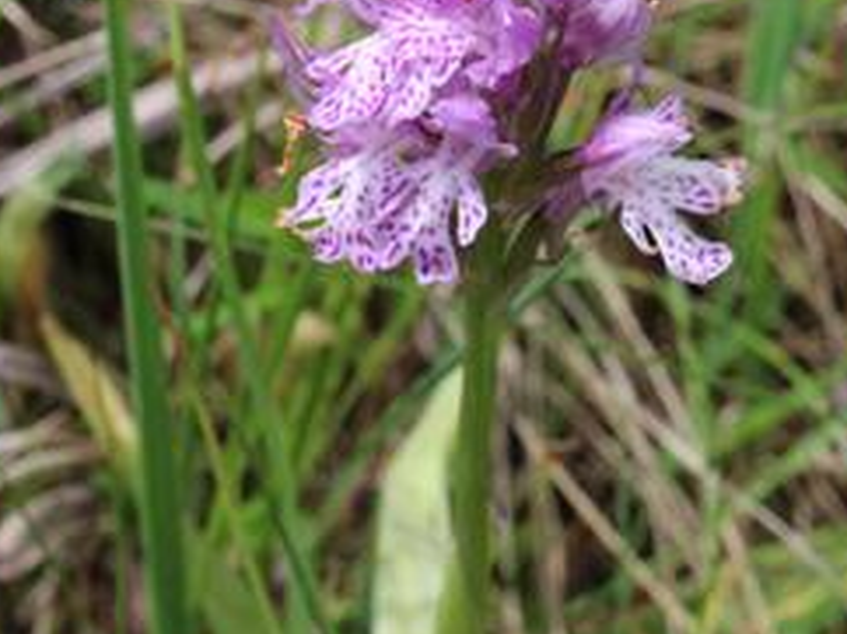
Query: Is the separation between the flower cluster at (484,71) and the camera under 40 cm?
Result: yes
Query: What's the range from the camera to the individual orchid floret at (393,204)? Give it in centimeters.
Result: 20.3
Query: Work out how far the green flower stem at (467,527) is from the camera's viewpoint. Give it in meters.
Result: 0.223
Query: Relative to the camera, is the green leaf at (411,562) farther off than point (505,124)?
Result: yes
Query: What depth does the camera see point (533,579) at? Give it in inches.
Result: 11.7
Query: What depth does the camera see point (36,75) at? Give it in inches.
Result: 12.3
